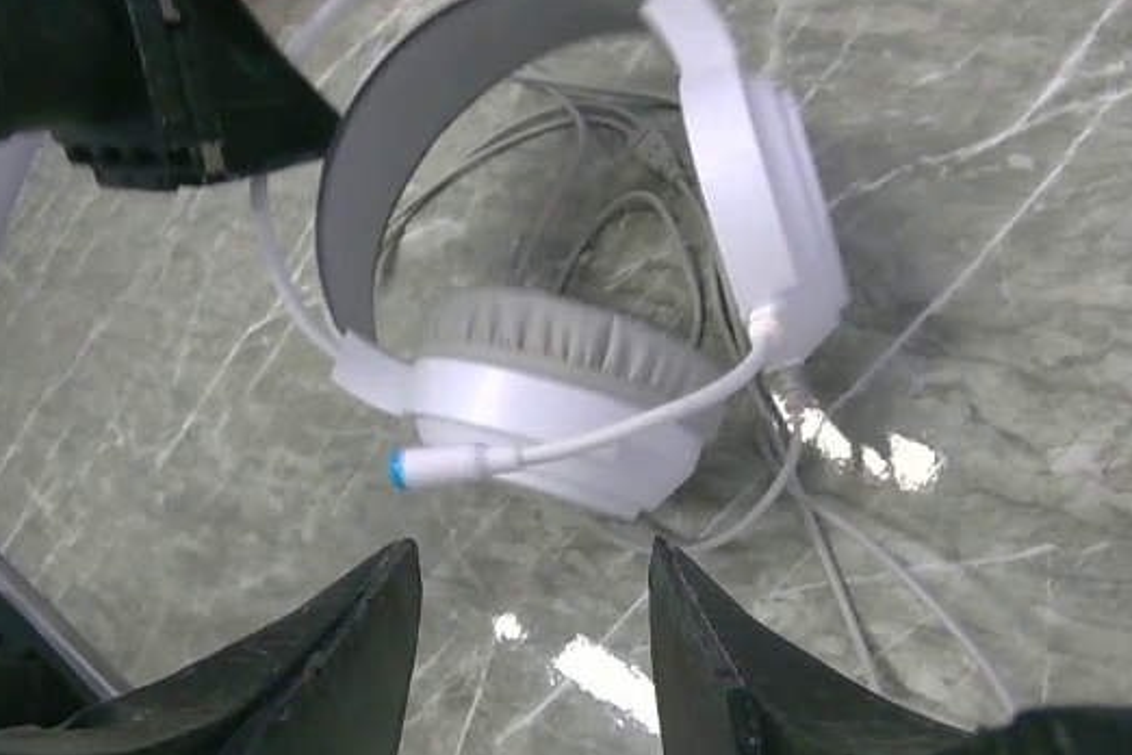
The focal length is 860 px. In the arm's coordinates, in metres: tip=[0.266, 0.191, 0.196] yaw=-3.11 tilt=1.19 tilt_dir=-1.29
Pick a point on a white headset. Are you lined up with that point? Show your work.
White headset: at (560, 395)
Spot straight below the gripper: (826, 615)
Gap right in the picture ~ -0.034 m
Gap up in the picture ~ 0.053 m
Picture right, in the arm's axes = (cos(yaw), sin(yaw)) = (cos(-3.11), sin(-3.11)) = (-1.000, -0.032)
Picture up, in the arm's axes = (-sin(yaw), cos(yaw)) = (0.032, -1.000)
Move = gap right * picture right + gap up * picture up = -0.034 * (-1.000, -0.032) + 0.053 * (0.032, -1.000) = (0.036, -0.052) m
New position = tip + move = (0.266, 0.191) + (0.036, -0.052) = (0.302, 0.139) m
Distance to move = sqrt(0.036**2 + (-0.052)**2) = 0.063 m
Lined up (within 0.02 m)? 0.063 >= 0.02, so no
